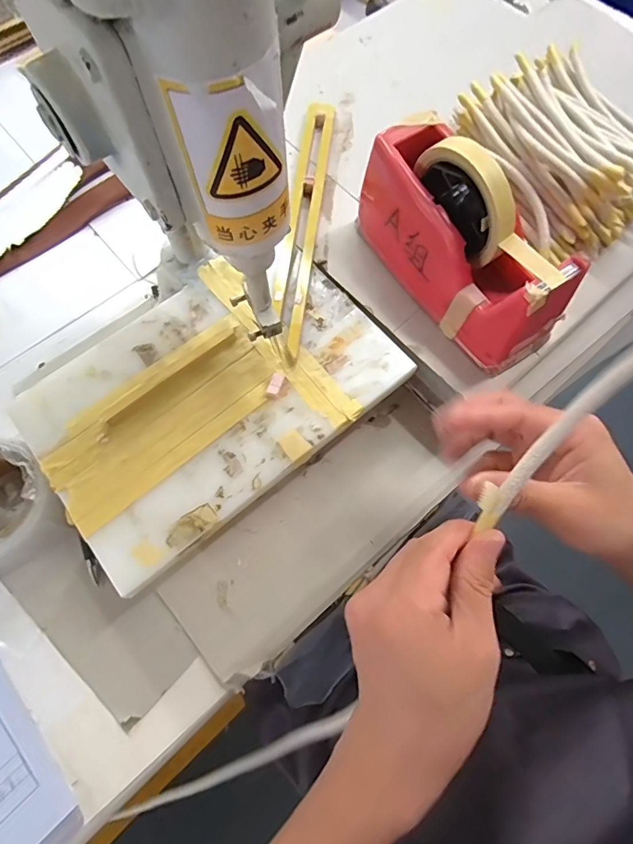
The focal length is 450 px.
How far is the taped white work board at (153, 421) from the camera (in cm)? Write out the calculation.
Endpoints: (68, 522), (357, 307)
True span ≈ 30.8 cm
Apparent span = sqrt((357 - 68)^2 + (522 - 307)^2) = 360 px
Distance = focal length * true span / apparent span = 450 * 30.8 / 360 = 38.5 cm
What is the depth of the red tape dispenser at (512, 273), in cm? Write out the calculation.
Endpoints: (373, 142), (549, 335)
True span ≈ 21.5 cm
Apparent span = sqrt((549 - 373)^2 + (335 - 142)^2) = 261 px
Distance = focal length * true span / apparent span = 450 * 21.5 / 261 = 37.1 cm
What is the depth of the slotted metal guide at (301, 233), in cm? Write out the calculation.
Endpoints: (321, 103), (281, 357)
True span ≈ 25.5 cm
Apparent span = sqrt((321 - 281)^2 + (357 - 103)^2) = 257 px
Distance = focal length * true span / apparent span = 450 * 25.5 / 257 = 44.6 cm
